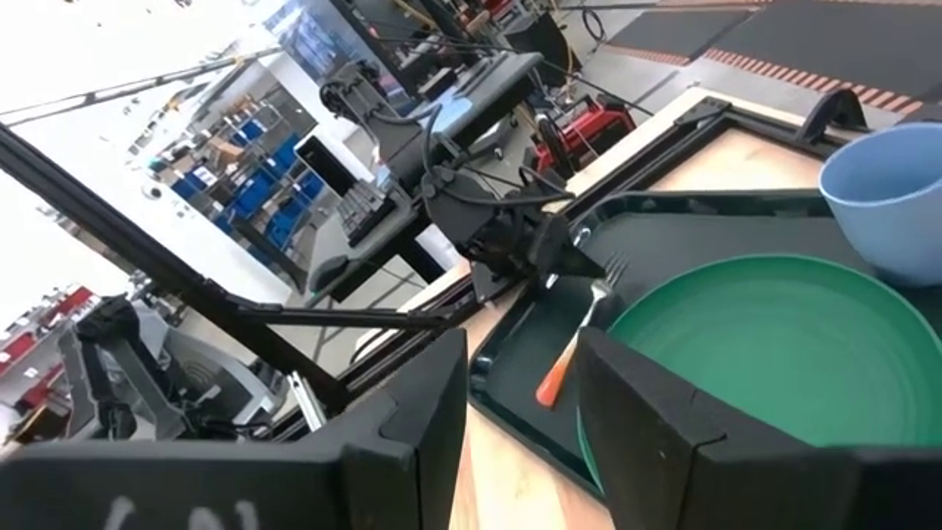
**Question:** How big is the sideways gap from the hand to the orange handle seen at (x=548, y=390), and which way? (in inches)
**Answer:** right by 2.6 in

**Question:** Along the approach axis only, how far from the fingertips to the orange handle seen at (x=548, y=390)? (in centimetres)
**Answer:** 34.0 cm

